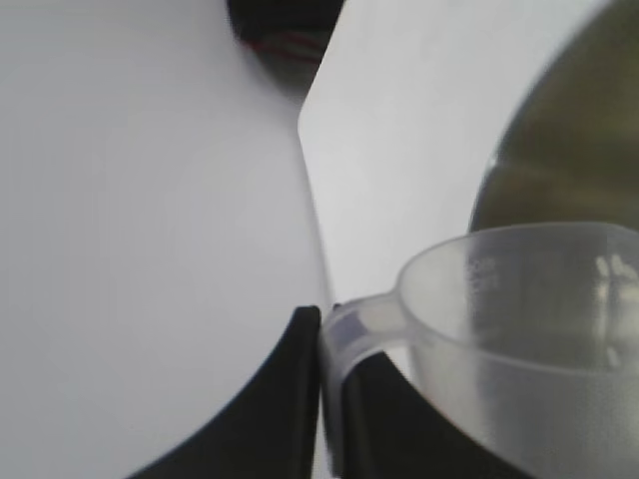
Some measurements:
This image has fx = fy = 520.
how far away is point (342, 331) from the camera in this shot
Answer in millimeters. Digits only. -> 106
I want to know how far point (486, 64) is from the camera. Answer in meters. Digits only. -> 0.342
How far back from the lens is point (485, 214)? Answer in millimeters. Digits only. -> 247
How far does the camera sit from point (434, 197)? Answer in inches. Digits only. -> 15.1
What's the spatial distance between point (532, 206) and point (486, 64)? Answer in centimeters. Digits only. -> 14.1
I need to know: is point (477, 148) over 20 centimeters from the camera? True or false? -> true
